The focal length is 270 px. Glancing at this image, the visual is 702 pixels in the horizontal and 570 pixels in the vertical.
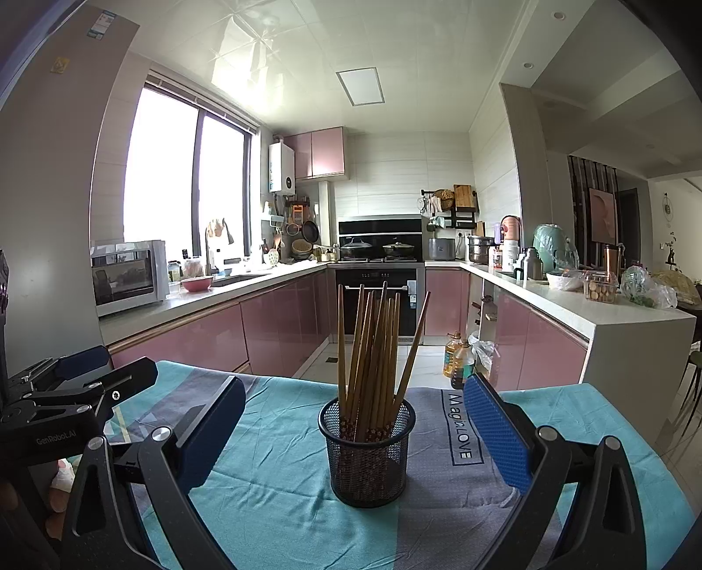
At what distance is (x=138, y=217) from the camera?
1.19m

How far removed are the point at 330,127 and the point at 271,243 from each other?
143.9 centimetres

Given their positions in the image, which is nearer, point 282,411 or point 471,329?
point 282,411

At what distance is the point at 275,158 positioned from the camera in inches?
93.89

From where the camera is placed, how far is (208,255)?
1.64 m

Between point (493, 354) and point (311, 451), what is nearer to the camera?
point (311, 451)

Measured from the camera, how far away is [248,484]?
0.24 m

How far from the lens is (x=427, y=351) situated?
240.3 centimetres

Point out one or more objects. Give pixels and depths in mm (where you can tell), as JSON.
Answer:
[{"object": "wooden chopsticks", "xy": [373, 346]}, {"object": "desk", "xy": [272, 495], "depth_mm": 229}, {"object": "black mesh holder", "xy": [367, 456]}, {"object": "pink-fronted kitchen cabinets", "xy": [281, 324], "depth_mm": 1699}]

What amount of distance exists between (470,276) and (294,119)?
2284 mm

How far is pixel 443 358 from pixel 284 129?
2835 mm

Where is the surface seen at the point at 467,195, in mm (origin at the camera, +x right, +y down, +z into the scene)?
(1237, -1170, 2556)

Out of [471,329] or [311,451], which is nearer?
[311,451]

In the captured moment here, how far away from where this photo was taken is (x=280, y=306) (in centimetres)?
169.9

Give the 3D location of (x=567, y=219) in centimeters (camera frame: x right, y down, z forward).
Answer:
(217.5, -86.2, 200.1)

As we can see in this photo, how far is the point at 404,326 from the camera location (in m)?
2.54

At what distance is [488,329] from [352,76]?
2.16 m

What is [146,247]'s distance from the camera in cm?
80.6
